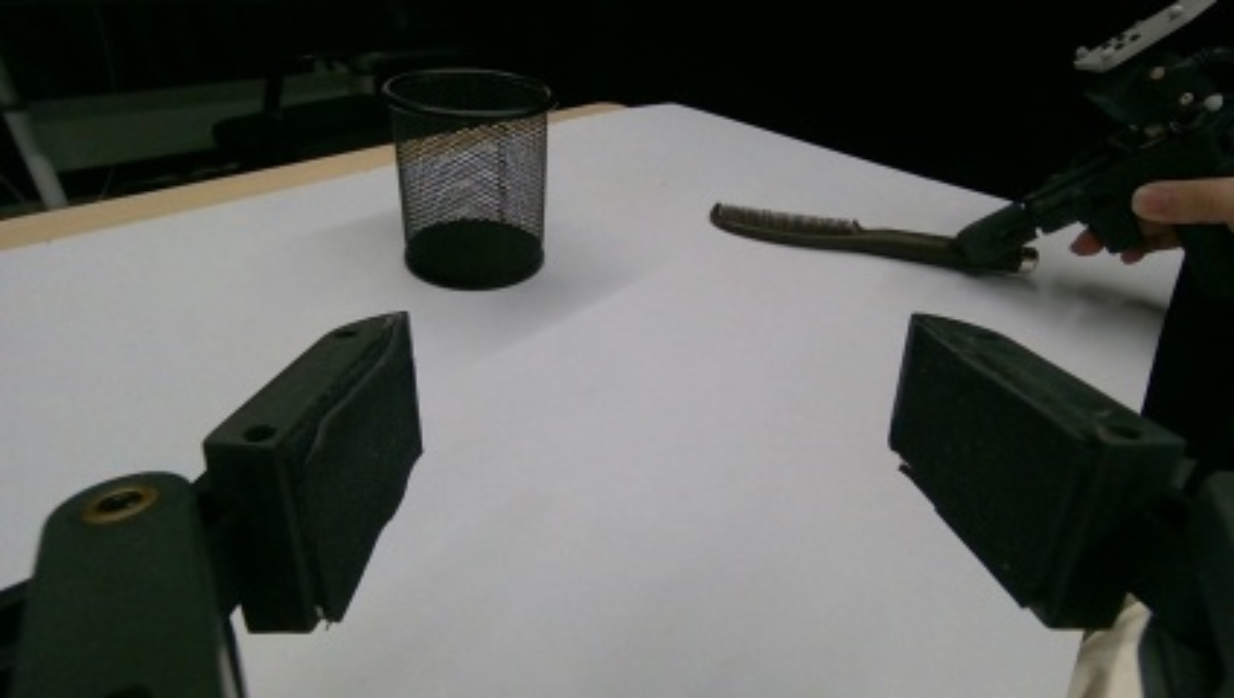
### If the robot picked up the comb, would it need to carry it left or right to reach the cup?
left

### Looking at the gripper camera image, is the cup narrower than 18 centimetres?
yes

